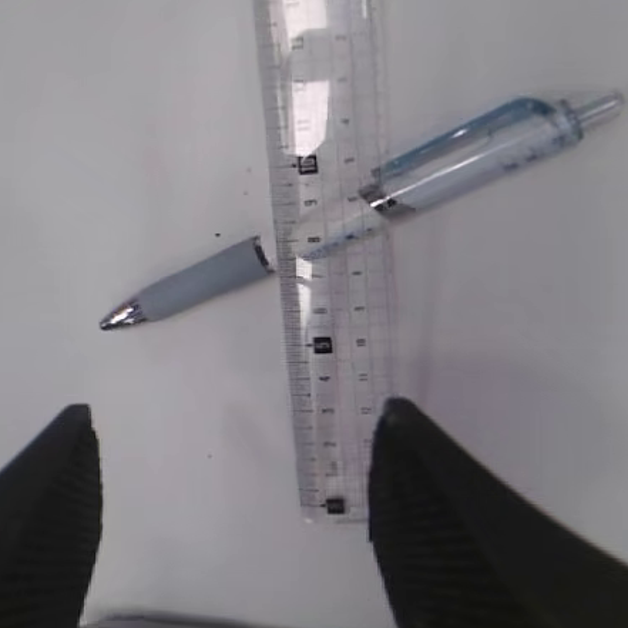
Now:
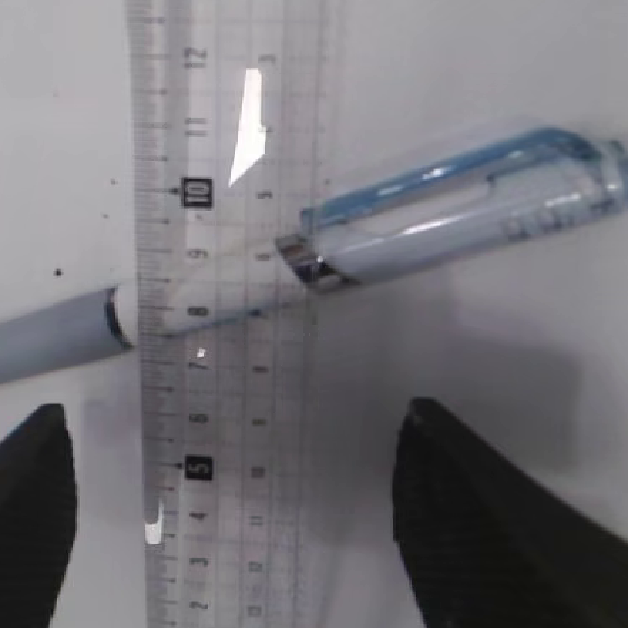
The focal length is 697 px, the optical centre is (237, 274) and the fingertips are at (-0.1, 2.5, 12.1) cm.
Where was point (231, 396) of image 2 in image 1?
[340, 294]
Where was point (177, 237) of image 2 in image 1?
[297, 194]
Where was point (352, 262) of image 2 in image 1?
[408, 197]
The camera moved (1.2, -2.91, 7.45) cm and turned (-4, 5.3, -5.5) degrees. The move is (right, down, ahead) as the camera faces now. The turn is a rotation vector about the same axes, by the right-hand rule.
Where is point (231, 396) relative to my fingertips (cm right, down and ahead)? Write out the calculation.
Same point in image 1: (340, 294)
Lens distortion: small
With the camera's turn undone = (340, 294) rotated by (4, -5.3, 5.5) degrees = (275, 252)
Disparity in y = 252 - 396 = -144 px
Pixels from centre = 252 - 274 = -22 px
Depth = (focal length · move down - pixels from centre · move ahead) / disparity = (697 · (-2.91) - (-22) · 7.45) / (-144) = (-2028.27 - (-163.9)) / (-144) = -1864.37 / (-144) = 12.9 cm
Right of the camera = (x - centre x) · depth / focal length = (231 - 237) · 12.9 / 697 = -0.1 cm
Down from the camera = (y - centre y) · depth / focal length = (396 - 274) · 12.9 / 697 = 2.3 cm
Offset = (right, down, depth) - fingertips = (-0.1, 2.3, 12.9) - (-0.1, 2.5, 12.1) = (0.0, -0.2, 0.8) cm
Between the fingers? maybe
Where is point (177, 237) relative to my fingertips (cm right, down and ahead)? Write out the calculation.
Same point in image 1: (297, 194)
Lens distortion: small
With the camera's turn undone = (297, 194) rotated by (4, -5.3, 5.5) degrees = (243, 148)
Disparity in y = 148 - 237 = -89 px
Pixels from centre = 148 - 274 = -126 px
Depth = (focal length · move down - pixels from centre · move ahead) / disparity = (697 · (-2.91) - (-126) · 7.45) / (-89) = (-2028.27 - (-938.7)) / (-89) = -1089.57 / (-89) = 12.2 cm
Right of the camera = (x - centre x) · depth / focal length = (177 - 237) · 12.2 / 697 = -1.1 cm
Down from the camera = (y - centre y) · depth / focal length = (237 - 274) · 12.2 / 697 = -0.6 cm
Offset = (right, down, depth) - fingertips = (-1.1, -0.6, 12.2) - (-0.1, 2.5, 12.1) = (-1.0, -3.1, 0.1) cm
Between the fingers? no
